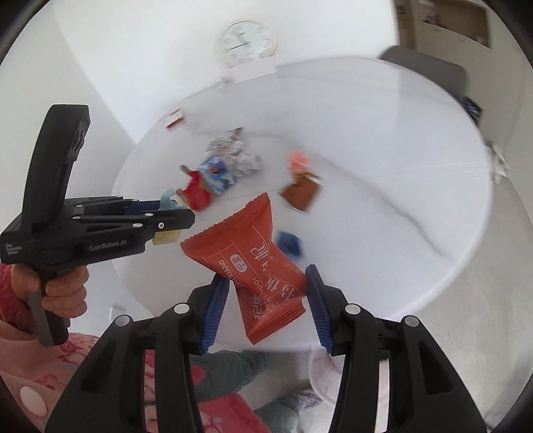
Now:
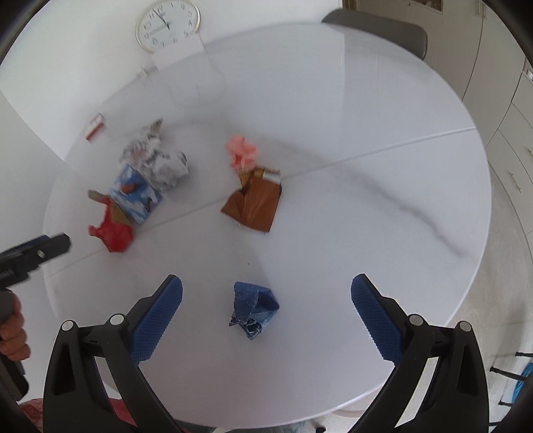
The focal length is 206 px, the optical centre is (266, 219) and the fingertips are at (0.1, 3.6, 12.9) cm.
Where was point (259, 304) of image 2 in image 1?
[288, 250]
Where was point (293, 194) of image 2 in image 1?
[327, 193]
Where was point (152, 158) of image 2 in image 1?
[236, 153]
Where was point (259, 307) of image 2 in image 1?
[288, 251]
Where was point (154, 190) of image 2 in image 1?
[231, 175]
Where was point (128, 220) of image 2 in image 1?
[210, 191]
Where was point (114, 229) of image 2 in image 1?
[195, 195]
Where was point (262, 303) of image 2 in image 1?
[290, 250]
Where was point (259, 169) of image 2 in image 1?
[308, 173]
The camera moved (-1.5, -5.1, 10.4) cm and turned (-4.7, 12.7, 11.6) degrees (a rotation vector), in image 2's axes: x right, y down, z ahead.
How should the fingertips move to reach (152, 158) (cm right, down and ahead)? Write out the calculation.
In image 1: (236, 153)
Lens distortion: too large to triangulate
Estimated depth ≈ 21.5 cm
Right of the camera ≈ -13.8 cm
Down from the camera ≈ -7.5 cm
From the fingertips = (right, down, depth) − fingertips = (-13.8, -7.5, 21.5) − (0.1, 3.6, 12.9) = (-13.9, -11.1, 8.6) cm
Between the fingers? no
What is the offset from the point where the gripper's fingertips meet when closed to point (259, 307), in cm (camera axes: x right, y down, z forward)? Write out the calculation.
In image 1: (288, 251)
Lens distortion: small
Corrected for the turn = (288, 251) rotated by (4.7, -12.7, -11.6) degrees = (247, 233)
Disparity in y = 233 − 307 = -74 px
Pixels from centre = 233 − 219 = 14 px
Depth = (focal length × move down − pixels from centre × move ahead) ÷ disparity = (206 × (-5.1) − 14 × 10.4) ÷ (-74) = (-1050.6 − 145.6) ÷ (-74) = -1196.2 ÷ (-74) = 16.2 cm
Right of the camera ≈ -0.6 cm
Down from the camera ≈ 7.4 cm
From the fingertips = (right, down, depth) − fingertips = (-0.6, 7.4, 16.2) − (0.1, 3.6, 12.9) = (-0.7, 3.8, 3.3) cm
Between the fingers? no
